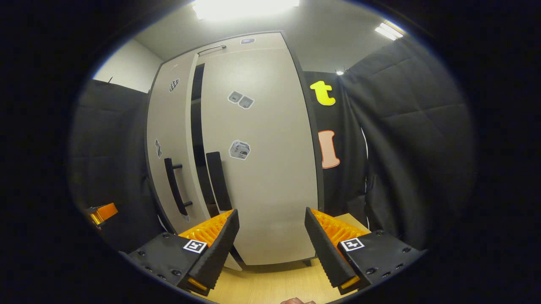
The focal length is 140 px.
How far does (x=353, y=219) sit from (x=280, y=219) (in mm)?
711

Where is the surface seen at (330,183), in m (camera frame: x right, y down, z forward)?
(0.458, 0.250, 0.958)

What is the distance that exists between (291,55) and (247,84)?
0.171 m

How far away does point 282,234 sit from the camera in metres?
0.314

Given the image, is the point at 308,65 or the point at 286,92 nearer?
the point at 286,92

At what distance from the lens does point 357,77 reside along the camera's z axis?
2.446 feet

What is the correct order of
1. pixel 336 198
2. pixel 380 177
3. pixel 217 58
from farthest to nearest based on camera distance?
pixel 336 198
pixel 380 177
pixel 217 58

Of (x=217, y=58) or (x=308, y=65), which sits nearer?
(x=217, y=58)

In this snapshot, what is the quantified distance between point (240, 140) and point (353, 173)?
984 mm

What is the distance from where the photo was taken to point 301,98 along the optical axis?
28.9cm

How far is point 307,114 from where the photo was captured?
0.294 m

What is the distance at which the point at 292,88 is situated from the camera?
0.286m

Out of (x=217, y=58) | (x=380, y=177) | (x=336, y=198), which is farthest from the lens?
(x=336, y=198)

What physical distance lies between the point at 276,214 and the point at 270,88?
35.1 cm

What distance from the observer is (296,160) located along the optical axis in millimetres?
298

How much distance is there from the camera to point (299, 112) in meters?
0.291

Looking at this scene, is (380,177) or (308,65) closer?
(380,177)

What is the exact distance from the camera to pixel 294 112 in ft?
0.954

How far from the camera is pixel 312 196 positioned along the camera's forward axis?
1.003ft

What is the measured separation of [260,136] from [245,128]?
4.1 centimetres

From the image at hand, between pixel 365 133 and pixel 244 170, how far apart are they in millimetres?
989

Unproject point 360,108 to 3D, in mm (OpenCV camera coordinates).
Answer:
(710, -423, 839)

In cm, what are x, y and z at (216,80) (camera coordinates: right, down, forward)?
(-14.5, -22.4, 28.5)
